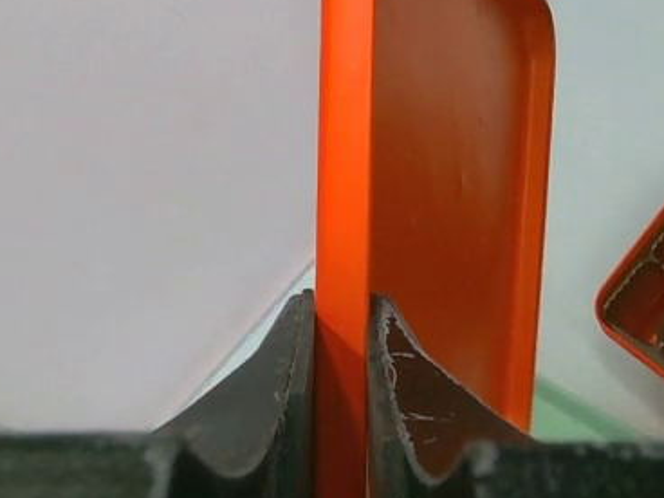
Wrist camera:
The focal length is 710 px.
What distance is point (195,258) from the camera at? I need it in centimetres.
73.3 cm
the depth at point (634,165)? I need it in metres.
0.500 m
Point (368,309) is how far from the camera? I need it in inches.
4.9 in
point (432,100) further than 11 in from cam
No
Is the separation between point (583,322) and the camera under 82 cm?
Yes
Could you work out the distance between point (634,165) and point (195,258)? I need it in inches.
17.1 in
